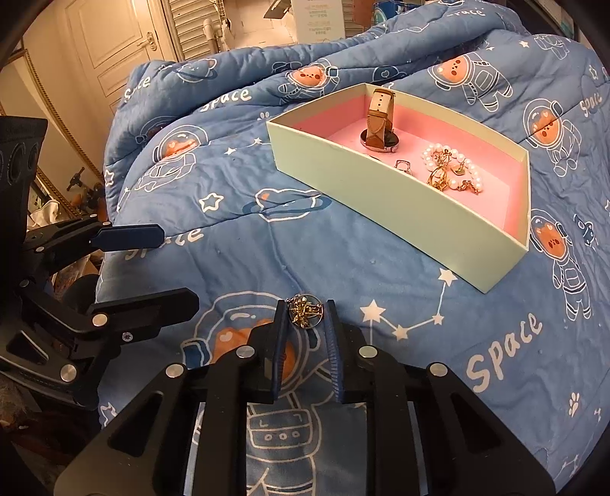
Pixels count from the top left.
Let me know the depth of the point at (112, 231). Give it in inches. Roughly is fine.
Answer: 5 inches
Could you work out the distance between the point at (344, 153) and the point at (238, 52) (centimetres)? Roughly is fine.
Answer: 26 centimetres
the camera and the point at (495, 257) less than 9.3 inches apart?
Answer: yes
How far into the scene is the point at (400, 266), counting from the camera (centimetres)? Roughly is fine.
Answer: 14 centimetres
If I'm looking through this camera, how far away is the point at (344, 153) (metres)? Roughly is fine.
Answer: 0.13 metres
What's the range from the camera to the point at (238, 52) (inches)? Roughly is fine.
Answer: 9 inches
